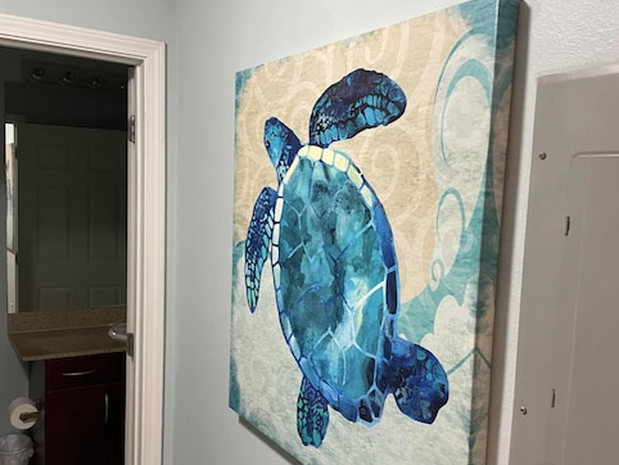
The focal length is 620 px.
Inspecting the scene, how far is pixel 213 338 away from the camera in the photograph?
1758 millimetres

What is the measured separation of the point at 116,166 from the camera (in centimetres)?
353

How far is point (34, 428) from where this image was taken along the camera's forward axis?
10.6 ft

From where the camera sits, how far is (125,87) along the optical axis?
11.5 ft

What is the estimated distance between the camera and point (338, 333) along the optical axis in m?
1.12

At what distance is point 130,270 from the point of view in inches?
82.6

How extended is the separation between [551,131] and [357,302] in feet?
1.47

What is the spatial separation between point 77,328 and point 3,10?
81.9 inches

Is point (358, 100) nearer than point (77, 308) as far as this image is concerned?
Yes

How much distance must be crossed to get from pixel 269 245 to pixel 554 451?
0.78 meters

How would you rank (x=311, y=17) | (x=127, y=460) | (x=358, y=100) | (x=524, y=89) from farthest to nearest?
(x=127, y=460)
(x=311, y=17)
(x=358, y=100)
(x=524, y=89)

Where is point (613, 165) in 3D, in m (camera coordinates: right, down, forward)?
(0.34, -0.08, 0.68)

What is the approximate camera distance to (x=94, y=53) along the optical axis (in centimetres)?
191

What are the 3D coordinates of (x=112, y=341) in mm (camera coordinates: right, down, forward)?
(-971, 538, 3124)

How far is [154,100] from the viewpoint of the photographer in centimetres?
199

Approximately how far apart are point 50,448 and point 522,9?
291 centimetres

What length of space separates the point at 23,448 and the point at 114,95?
1.90m

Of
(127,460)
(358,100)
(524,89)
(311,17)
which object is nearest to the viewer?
(524,89)

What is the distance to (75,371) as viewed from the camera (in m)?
2.96

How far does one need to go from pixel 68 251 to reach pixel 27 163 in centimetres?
50

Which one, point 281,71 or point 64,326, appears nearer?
point 281,71

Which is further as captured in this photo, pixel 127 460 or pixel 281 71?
pixel 127 460

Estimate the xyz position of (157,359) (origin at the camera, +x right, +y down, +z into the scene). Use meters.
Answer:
(-0.49, 0.41, 2.05)
